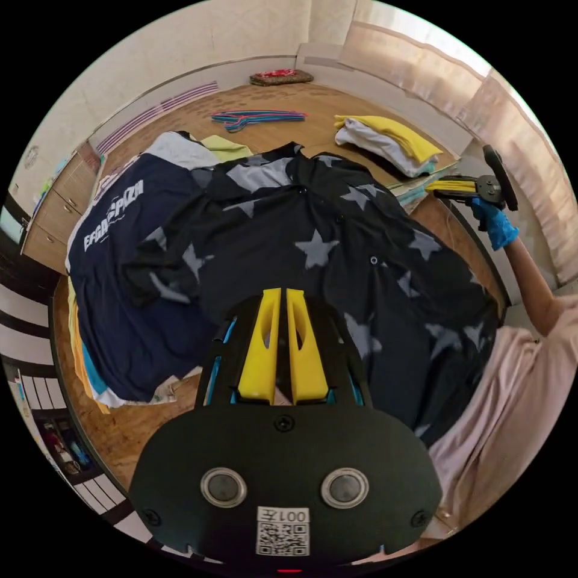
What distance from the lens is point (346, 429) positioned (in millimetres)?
44

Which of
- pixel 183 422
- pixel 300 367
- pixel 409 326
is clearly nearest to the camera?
pixel 183 422

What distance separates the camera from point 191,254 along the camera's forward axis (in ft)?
0.828

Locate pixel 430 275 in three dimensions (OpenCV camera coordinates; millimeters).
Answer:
(277, -36, 273)

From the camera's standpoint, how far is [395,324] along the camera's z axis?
0.796 ft

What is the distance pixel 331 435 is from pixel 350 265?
0.923ft

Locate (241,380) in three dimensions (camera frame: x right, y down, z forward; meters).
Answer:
(-0.021, 0.037, 0.064)

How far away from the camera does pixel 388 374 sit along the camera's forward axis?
0.664 ft

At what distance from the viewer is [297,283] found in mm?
279

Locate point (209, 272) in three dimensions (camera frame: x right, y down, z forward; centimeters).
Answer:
(-13.1, -3.4, 25.0)

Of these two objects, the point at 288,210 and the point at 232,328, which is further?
the point at 288,210

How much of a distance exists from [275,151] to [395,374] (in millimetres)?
588

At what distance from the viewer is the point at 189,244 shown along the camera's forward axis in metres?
0.255

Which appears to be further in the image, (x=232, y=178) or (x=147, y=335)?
(x=232, y=178)

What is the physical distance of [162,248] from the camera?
25.5 cm

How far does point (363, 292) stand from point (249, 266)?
195 millimetres

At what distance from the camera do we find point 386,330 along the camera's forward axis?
0.236 meters

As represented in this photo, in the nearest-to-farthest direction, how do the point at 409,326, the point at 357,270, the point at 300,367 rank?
the point at 300,367
the point at 409,326
the point at 357,270

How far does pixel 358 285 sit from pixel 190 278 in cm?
27.8

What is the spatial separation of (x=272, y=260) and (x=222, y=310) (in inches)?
4.54

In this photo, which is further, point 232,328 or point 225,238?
point 225,238

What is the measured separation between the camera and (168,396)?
1.588 ft

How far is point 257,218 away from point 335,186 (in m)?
0.191
